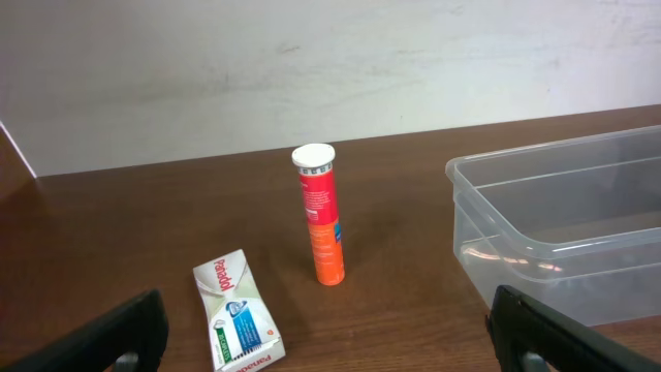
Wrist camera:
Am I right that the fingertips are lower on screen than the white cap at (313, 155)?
yes
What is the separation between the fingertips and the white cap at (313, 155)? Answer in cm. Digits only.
18.2
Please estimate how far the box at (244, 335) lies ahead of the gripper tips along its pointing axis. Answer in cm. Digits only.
10.4
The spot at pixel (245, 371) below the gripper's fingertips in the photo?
yes
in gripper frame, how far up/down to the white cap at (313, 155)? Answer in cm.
down: 2.3
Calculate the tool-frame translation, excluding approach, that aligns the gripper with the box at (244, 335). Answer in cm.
left: 6.5 and down: 13.7
